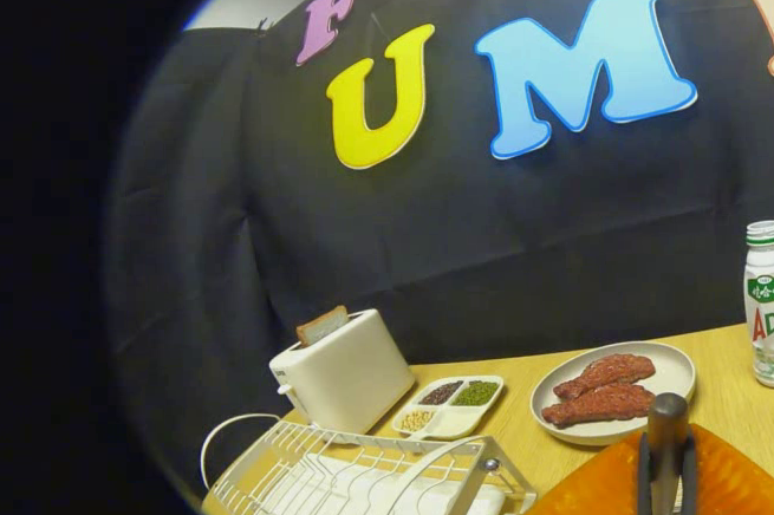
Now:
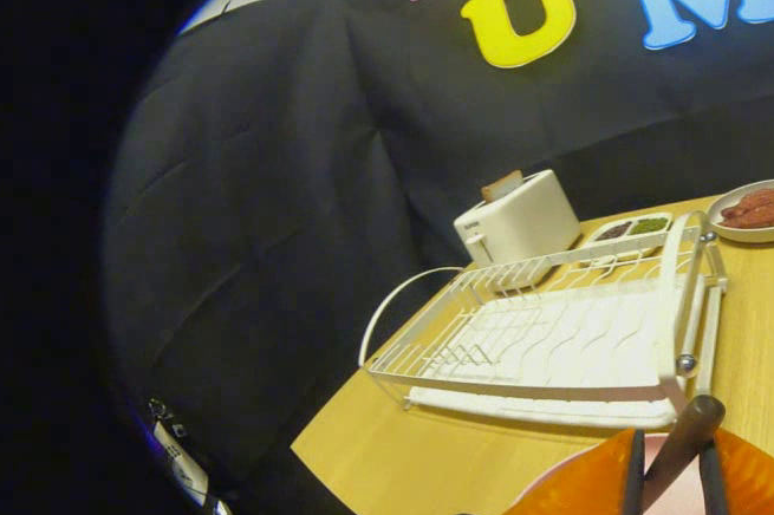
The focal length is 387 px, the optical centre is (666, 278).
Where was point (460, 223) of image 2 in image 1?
[273, 367]
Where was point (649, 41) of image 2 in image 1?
[497, 148]
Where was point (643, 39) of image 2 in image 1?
[491, 144]
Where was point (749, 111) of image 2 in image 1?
[605, 243]
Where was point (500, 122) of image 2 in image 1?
[343, 233]
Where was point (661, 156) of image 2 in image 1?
[500, 296]
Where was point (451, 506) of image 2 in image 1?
out of view
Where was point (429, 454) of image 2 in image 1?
out of view
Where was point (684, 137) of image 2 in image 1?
[527, 274]
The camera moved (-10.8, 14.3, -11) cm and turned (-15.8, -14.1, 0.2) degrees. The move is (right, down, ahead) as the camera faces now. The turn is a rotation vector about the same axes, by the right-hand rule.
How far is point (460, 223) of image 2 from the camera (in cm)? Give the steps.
In image 1: (273, 367)
Lens distortion: too large to triangulate
Estimated depth ≈ 54.9 cm
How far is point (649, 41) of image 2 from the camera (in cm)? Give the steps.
In image 1: (497, 148)
Lens distortion: too large to triangulate
Estimated depth ≈ 61.0 cm
